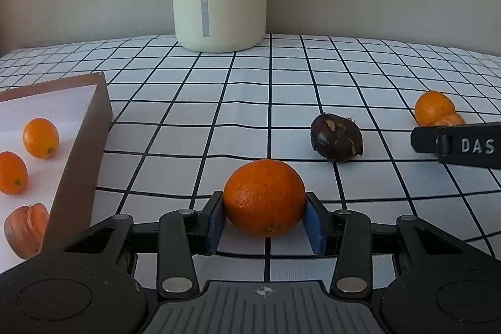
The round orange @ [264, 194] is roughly 3.8 centimetres across.
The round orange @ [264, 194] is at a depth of 12.8 centimetres.
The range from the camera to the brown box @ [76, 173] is 14.5 centimetres.
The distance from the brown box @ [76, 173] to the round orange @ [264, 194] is 11.0 centimetres.
